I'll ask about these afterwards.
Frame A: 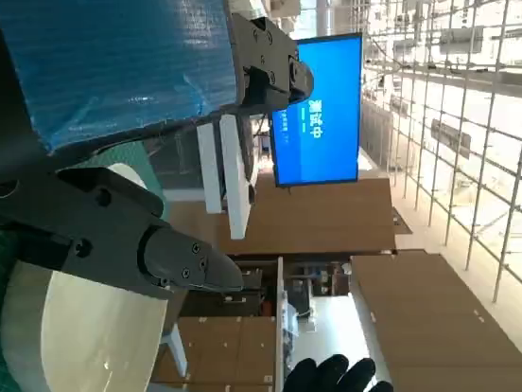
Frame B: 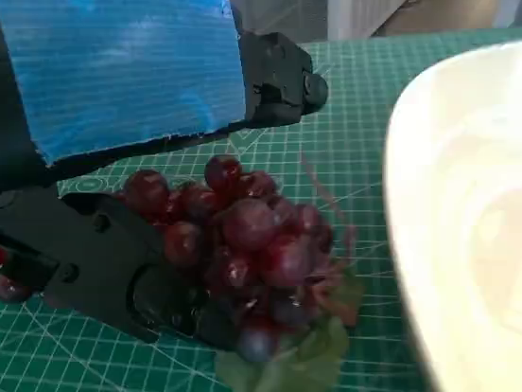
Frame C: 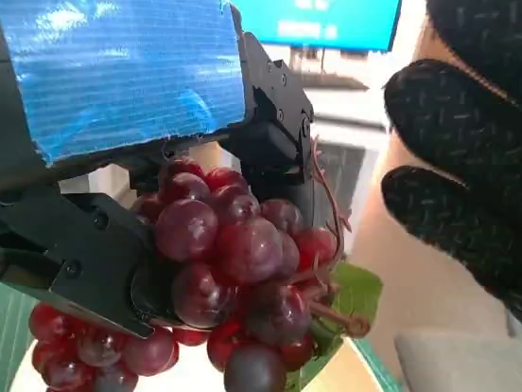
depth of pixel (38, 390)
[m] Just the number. 0.22
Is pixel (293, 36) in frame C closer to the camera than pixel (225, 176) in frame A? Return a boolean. True
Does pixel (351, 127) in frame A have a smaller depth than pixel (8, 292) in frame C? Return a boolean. False
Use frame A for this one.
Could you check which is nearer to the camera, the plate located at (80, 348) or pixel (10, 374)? pixel (10, 374)
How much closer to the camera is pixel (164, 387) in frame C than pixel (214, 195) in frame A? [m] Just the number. 1.29
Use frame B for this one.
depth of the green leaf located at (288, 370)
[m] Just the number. 0.14
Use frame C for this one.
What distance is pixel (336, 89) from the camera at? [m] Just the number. 1.39
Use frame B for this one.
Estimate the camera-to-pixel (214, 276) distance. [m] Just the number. 0.12
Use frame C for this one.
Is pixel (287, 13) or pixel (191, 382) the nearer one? pixel (191, 382)
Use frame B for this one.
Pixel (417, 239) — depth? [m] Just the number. 0.13
